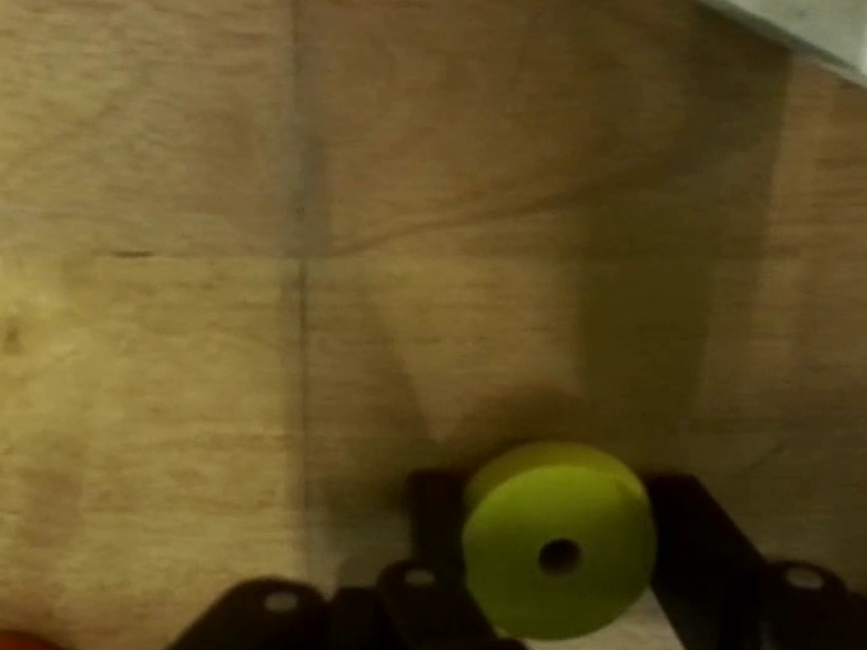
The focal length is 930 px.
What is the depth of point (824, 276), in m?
0.155
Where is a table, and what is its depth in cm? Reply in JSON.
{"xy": [81, 370], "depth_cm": 16.0}
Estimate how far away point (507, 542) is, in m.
0.158
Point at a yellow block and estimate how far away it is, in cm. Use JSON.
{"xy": [562, 522], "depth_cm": 15.7}
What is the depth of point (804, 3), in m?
0.128
